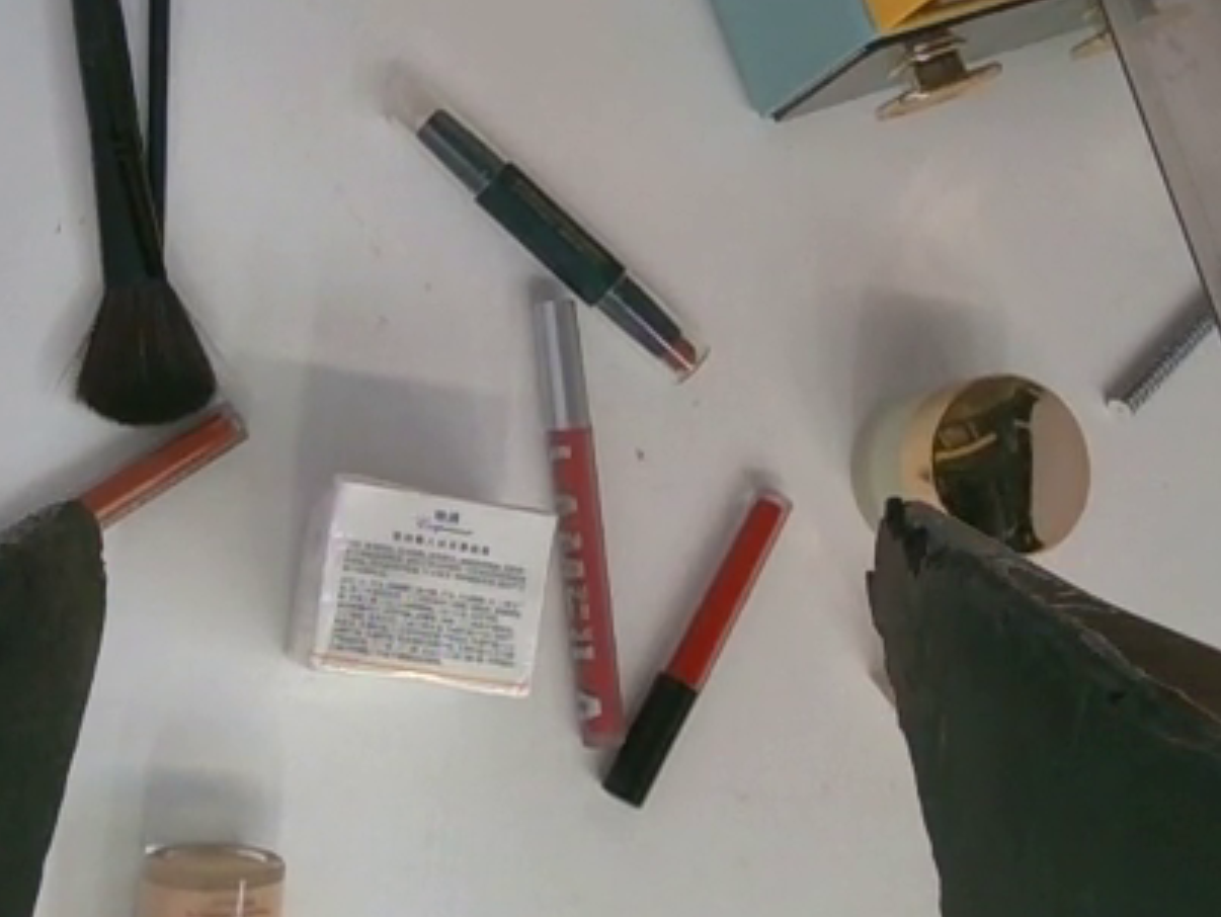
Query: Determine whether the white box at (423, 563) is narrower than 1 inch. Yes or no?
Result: no
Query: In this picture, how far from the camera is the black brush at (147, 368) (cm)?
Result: 35.6 centimetres
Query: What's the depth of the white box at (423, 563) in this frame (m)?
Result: 0.327 metres
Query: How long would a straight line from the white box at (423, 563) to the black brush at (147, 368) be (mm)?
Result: 96 millimetres
